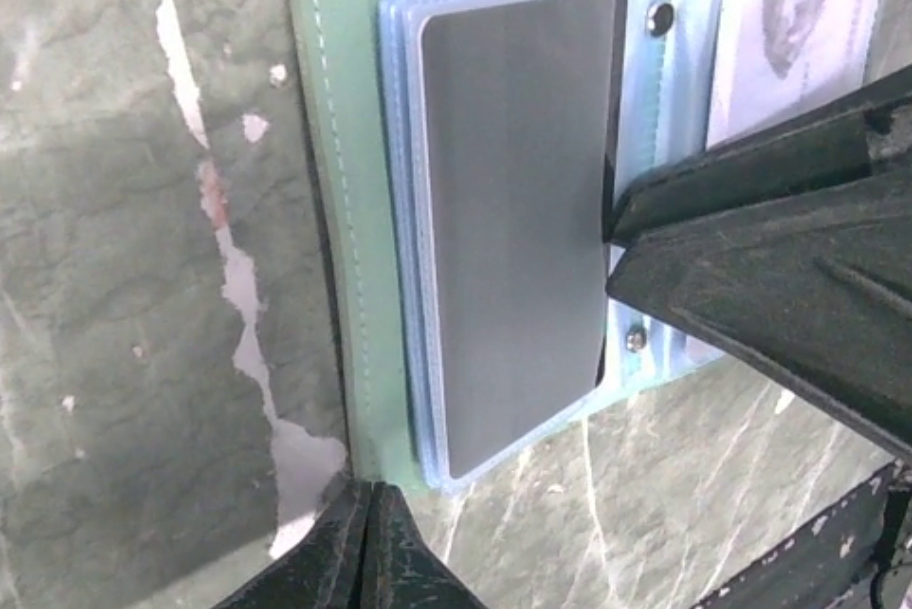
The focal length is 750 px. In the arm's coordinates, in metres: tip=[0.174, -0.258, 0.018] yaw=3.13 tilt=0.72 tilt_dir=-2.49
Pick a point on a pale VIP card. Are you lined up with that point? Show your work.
Pale VIP card: pixel (795, 27)
Spot straight below the gripper: (376, 477)
Gap right in the picture ~ 0.108 m
Gap up in the picture ~ 0.087 m
Picture right, in the arm's axes = (cos(yaw), sin(yaw)) = (cos(3.13), sin(3.13)) = (-1.000, 0.012)
Picture up, in the arm's axes = (-sin(yaw), cos(yaw)) = (-0.012, -1.000)
Move = gap right * picture right + gap up * picture up = 0.108 * (-1.000, 0.012) + 0.087 * (-0.012, -1.000) = (-0.109, -0.086) m
New position = tip + move = (0.174, -0.258) + (-0.109, -0.086) = (0.065, -0.344) m
Distance to move = sqrt((-0.109)**2 + (-0.086)**2) = 0.139 m
Lined up (within 0.02 m)? 0.139 >= 0.02, so no
